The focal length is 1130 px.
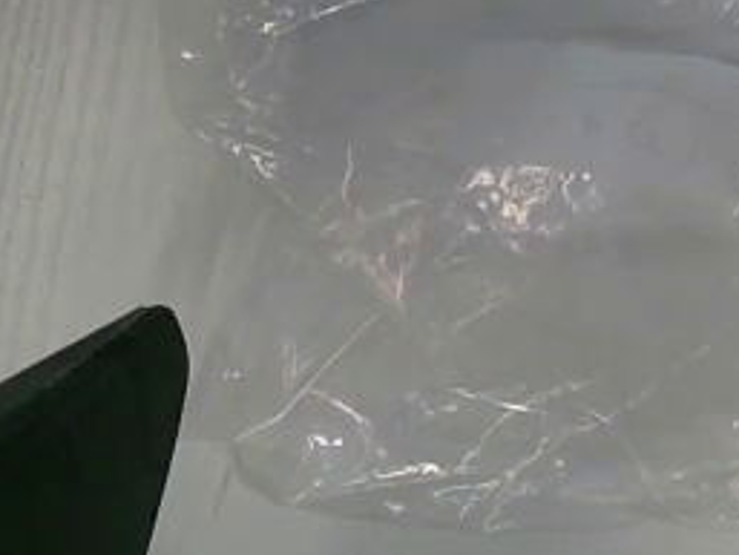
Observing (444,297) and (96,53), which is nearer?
(96,53)

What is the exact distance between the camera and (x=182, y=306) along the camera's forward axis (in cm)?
28.6

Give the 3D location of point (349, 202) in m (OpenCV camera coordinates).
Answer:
(-0.004, -0.019, 0.282)

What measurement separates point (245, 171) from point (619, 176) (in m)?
0.095

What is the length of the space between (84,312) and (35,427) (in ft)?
0.591

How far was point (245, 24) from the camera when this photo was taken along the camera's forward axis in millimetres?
268

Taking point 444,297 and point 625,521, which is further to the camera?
point 625,521

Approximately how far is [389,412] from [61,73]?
116 mm

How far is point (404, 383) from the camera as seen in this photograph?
0.974 feet

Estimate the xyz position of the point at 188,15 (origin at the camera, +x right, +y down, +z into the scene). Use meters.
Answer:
(-0.042, -0.062, 0.267)

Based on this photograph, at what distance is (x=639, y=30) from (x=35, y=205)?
0.153m

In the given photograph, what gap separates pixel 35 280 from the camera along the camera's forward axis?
0.282 meters

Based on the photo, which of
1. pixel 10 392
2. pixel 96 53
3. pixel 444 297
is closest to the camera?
pixel 10 392

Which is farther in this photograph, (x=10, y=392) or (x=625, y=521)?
(x=625, y=521)

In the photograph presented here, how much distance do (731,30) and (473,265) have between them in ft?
0.298

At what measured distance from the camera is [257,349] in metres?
0.291

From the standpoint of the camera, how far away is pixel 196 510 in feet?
0.991

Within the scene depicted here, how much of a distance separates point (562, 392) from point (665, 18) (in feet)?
0.337

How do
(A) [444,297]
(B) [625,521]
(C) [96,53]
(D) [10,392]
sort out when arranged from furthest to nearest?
(B) [625,521], (A) [444,297], (C) [96,53], (D) [10,392]

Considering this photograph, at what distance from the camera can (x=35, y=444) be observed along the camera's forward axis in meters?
0.109

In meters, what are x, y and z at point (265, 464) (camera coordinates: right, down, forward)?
(-0.026, 0.048, 0.300)

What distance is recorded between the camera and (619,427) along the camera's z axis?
30.5 centimetres

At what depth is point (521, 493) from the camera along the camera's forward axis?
30.9cm
